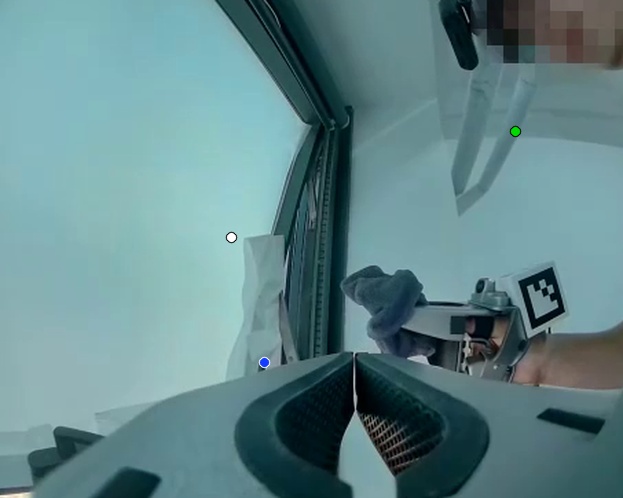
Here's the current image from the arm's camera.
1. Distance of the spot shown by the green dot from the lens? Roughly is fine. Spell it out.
Sixty-four centimetres.
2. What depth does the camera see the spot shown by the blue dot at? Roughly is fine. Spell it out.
Forty-two centimetres.
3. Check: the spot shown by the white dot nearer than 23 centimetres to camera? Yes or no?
No.
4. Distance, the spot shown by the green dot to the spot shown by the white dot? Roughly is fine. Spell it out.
One hundred twenty-nine centimetres.
